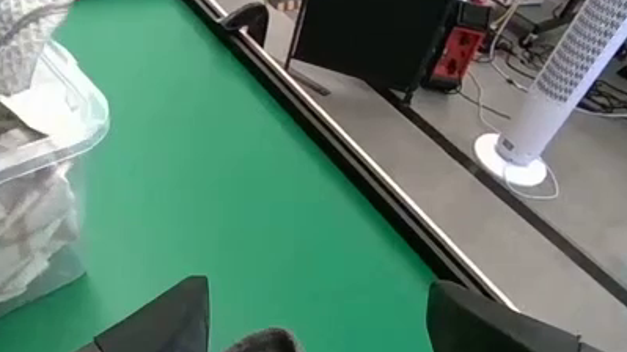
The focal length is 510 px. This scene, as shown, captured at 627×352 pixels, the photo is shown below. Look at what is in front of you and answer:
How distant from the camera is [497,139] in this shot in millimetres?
2111

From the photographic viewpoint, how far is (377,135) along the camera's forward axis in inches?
80.61

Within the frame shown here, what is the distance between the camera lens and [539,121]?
1941 millimetres

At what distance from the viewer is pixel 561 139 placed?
2.33 m

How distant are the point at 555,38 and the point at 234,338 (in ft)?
10.14

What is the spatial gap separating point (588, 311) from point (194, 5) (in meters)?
1.53

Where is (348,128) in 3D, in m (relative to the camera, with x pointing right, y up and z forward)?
(0.132, 0.185, 2.040)

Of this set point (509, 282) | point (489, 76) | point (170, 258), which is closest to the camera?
point (170, 258)

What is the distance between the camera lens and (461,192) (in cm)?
191.1

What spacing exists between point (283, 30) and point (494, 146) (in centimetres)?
110.0

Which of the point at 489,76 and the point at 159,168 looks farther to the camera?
the point at 489,76

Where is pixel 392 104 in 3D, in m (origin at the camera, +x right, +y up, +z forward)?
(0.329, 0.300, 2.227)

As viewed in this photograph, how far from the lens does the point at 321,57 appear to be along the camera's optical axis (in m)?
2.18

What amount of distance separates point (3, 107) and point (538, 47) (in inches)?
121.42

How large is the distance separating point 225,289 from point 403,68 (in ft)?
6.29

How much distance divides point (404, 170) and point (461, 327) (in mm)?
1866

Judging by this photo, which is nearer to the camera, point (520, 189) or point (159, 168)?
point (159, 168)

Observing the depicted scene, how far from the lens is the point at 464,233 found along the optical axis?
175.4cm

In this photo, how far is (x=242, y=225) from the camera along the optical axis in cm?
43.0

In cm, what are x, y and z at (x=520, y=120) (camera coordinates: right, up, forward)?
(77.4, 20.5, 199.1)

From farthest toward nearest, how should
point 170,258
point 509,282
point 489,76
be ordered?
point 489,76, point 509,282, point 170,258

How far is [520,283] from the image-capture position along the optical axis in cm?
164.4

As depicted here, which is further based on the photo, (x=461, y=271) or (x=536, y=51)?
(x=536, y=51)
